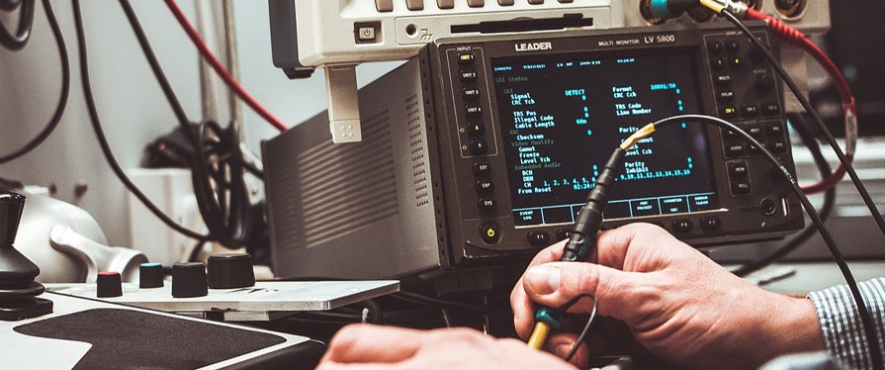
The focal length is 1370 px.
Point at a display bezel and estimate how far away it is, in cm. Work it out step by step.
Location: (613, 55)
Edge pixels: (488, 87), (718, 144)
Span in pixels = √((718 − 488)² + (144 − 87)²) = 237 px
Actual span ≈ 13.6 cm
Depth = focal length × actual span ÷ span in pixels = 1370 × 13.6 ÷ 237 = 78.6 cm
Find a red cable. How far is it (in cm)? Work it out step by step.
Location: (834, 75)
Edge pixels: (766, 14), (843, 176)
Span in pixels = √((843 − 766)² + (176 − 14)²) = 179 px
Actual span ≈ 11.2 cm
Depth = focal length × actual span ÷ span in pixels = 1370 × 11.2 ÷ 179 = 85.7 cm
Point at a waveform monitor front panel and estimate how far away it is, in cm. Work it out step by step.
Location: (585, 116)
Edge pixels: (440, 134), (787, 142)
Span in pixels = √((787 − 440)² + (142 − 134)²) = 347 px
Actual span ≈ 19.7 cm
Depth = focal length × actual span ÷ span in pixels = 1370 × 19.7 ÷ 347 = 77.8 cm
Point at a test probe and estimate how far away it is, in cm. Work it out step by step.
Location: (585, 236)
Edge pixels: (540, 347), (647, 126)
Span in pixels = √((647 − 540)² + (347 − 126)²) = 246 px
Actual span ≈ 12.1 cm
Depth = focal length × actual span ÷ span in pixels = 1370 × 12.1 ÷ 246 = 67.4 cm
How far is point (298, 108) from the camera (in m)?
1.22
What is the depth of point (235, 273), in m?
0.74
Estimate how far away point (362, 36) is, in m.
0.78
